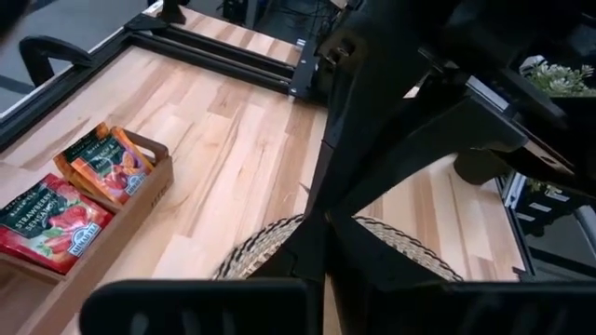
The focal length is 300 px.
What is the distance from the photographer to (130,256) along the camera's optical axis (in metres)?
0.315

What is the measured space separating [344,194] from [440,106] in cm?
5.0

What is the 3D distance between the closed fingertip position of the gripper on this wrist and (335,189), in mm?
20

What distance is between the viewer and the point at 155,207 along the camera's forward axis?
0.355 metres

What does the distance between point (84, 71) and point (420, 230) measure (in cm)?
55.5

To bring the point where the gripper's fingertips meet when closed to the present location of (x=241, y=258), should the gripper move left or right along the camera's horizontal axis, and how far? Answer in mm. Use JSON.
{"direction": "left", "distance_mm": 77}

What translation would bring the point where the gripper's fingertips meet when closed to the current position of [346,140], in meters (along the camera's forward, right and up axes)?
(0.007, 0.008, 0.030)

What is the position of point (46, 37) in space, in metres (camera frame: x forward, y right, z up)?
(0.416, -0.354, 0.184)

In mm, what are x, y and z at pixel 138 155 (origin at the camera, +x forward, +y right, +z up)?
(337, -182, 15)

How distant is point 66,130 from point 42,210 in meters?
0.175

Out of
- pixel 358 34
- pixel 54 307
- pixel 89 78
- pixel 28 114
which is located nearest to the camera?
pixel 358 34

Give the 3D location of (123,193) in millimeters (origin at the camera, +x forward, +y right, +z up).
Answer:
(316, -186, -25)

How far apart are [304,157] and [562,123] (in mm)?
368

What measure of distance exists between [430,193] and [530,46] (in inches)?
16.89

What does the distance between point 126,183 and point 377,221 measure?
31.8 cm

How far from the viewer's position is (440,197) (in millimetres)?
492

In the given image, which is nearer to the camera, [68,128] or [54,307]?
[54,307]

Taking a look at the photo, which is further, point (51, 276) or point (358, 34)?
point (51, 276)

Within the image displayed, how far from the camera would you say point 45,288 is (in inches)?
10.80

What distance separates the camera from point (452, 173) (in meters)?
0.540

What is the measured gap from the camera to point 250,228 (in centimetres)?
37.0

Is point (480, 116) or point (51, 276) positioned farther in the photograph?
point (51, 276)

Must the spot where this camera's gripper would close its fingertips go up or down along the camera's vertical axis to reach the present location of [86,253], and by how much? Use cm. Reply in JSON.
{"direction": "down", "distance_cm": 5.6}

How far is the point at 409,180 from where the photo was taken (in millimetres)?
499

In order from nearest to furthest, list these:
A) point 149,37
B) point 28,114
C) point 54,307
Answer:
point 54,307, point 28,114, point 149,37

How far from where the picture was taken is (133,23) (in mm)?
535

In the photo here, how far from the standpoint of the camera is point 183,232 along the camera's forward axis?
1.137 feet
